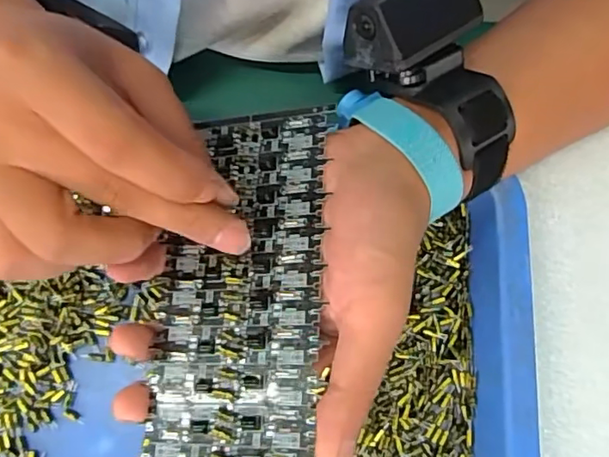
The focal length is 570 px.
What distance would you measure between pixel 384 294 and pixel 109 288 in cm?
17.7

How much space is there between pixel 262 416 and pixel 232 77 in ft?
0.745

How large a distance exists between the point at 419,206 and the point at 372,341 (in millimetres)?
62

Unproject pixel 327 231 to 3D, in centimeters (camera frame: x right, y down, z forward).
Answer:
(1.0, 0.2, 23.9)

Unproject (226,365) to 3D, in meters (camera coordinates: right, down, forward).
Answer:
(-0.032, 0.057, 0.238)

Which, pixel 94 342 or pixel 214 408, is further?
pixel 94 342

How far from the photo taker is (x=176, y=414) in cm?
23.9

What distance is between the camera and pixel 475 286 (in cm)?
30.8

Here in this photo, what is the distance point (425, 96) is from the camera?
0.256 m

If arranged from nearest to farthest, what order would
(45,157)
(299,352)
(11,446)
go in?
(45,157), (299,352), (11,446)

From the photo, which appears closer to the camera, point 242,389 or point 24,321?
point 242,389

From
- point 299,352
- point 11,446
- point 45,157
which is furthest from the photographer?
point 11,446

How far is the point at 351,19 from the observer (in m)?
0.244

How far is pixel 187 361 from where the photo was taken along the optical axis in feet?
0.806

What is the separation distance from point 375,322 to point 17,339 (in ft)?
0.704

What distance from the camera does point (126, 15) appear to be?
0.323 metres

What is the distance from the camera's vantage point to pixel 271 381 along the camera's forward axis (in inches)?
9.04

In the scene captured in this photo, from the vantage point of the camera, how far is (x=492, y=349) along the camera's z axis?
0.935 ft

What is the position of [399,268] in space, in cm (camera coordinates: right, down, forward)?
(3.9, 1.6, 22.7)

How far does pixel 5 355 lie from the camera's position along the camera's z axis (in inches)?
12.73

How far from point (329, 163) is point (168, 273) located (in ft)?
0.288

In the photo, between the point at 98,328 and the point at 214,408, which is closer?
the point at 214,408

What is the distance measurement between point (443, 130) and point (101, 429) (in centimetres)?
23.4
